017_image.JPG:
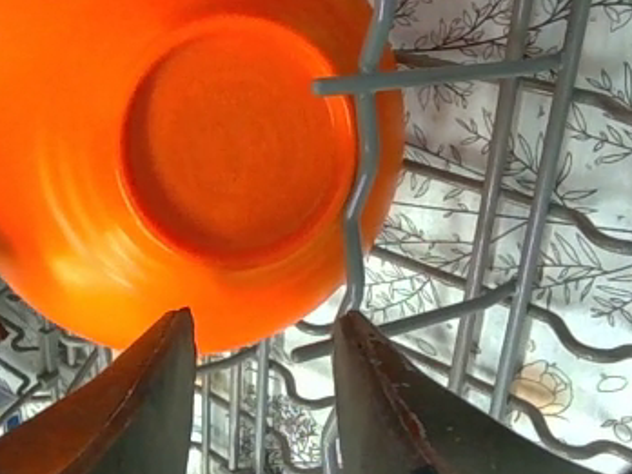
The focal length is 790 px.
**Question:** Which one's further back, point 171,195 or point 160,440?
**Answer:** Point 171,195

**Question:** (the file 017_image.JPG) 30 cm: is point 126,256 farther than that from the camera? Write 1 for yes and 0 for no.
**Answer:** 0

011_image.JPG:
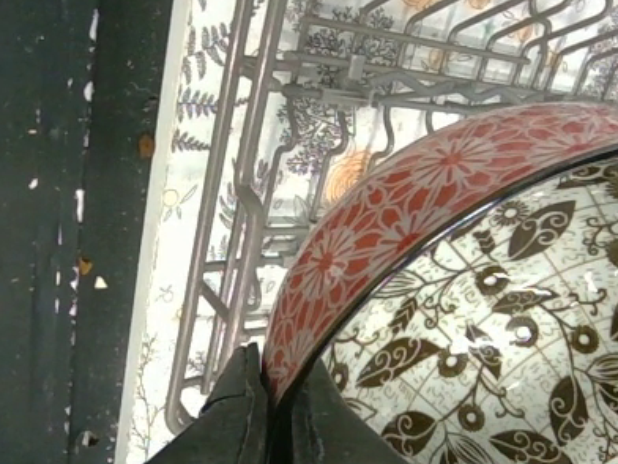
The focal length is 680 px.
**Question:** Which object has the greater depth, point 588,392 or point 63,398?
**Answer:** Point 63,398

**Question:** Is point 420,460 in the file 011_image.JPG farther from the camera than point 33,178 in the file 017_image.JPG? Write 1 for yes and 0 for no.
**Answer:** 1

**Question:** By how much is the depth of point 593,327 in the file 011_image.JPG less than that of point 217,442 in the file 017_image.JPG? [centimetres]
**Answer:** 14.0 cm

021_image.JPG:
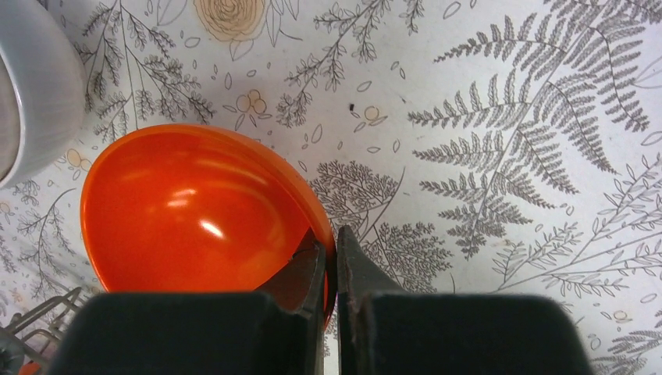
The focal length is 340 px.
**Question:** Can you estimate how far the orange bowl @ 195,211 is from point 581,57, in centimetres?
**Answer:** 18.8 cm

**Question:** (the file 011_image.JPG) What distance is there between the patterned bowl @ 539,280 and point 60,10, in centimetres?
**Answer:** 19.3 cm

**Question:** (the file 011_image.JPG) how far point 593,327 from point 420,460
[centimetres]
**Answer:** 5.7 cm

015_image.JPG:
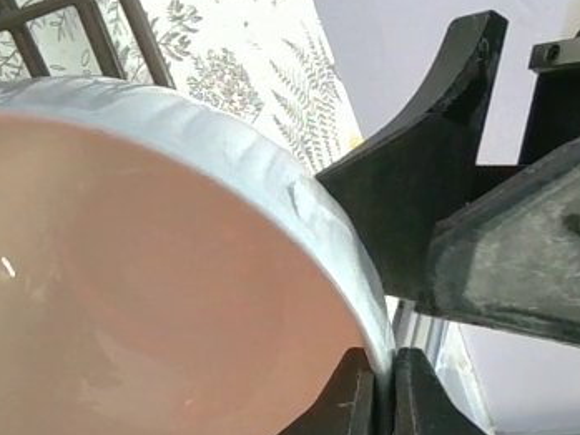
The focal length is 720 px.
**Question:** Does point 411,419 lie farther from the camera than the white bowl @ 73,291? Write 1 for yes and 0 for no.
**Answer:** 0

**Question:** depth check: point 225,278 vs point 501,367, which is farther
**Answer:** Point 501,367

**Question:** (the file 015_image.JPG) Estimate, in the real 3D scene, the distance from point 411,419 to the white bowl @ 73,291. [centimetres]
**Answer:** 11.6 cm

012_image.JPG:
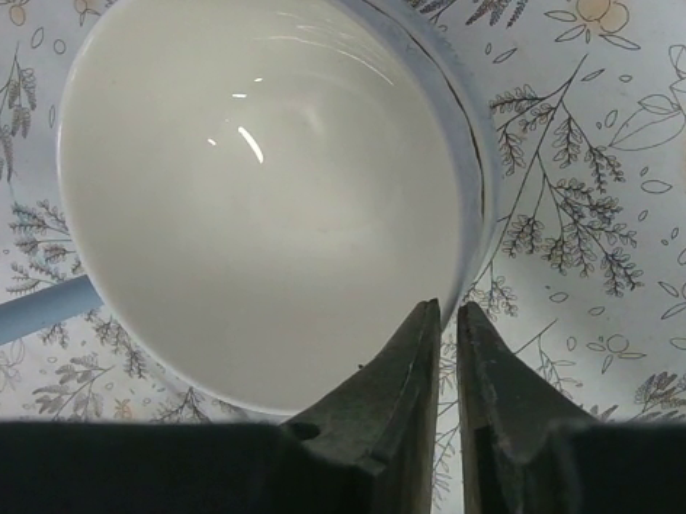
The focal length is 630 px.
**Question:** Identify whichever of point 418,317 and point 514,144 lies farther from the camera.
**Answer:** Point 514,144

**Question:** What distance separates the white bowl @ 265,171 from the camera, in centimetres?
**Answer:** 21.1 cm

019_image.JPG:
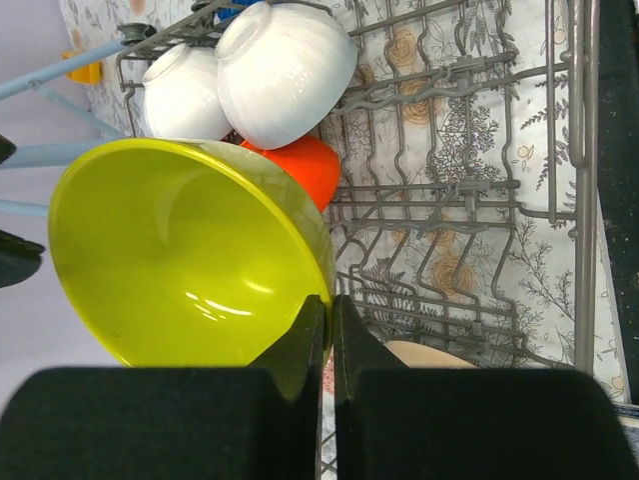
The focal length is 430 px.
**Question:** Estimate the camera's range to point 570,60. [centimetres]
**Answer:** 25.3 cm

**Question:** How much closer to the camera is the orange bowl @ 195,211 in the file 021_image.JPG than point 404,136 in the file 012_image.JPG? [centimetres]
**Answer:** 3.7 cm

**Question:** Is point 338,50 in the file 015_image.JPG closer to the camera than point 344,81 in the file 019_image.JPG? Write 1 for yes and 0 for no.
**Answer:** 0

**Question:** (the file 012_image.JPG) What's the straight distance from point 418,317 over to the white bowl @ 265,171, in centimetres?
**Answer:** 9.9 cm

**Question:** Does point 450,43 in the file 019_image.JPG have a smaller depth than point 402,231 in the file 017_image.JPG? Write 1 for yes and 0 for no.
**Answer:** 0

